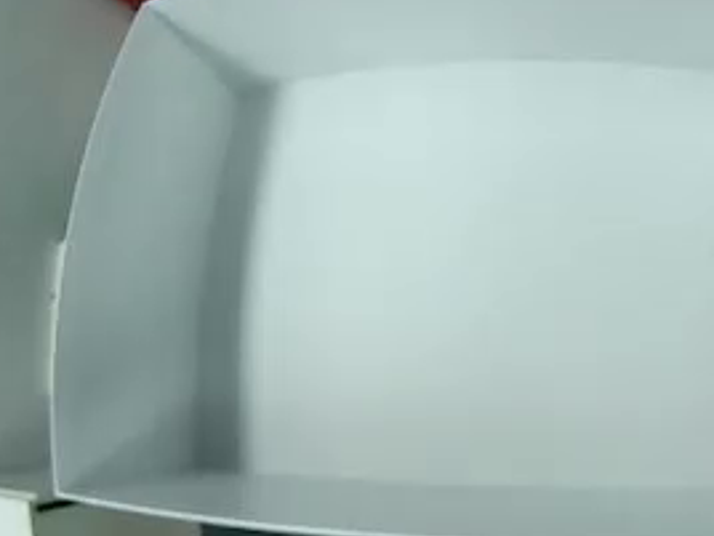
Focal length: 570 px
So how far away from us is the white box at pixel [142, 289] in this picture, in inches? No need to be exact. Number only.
14
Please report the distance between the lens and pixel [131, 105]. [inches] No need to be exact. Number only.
14
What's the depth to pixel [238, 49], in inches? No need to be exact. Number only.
16
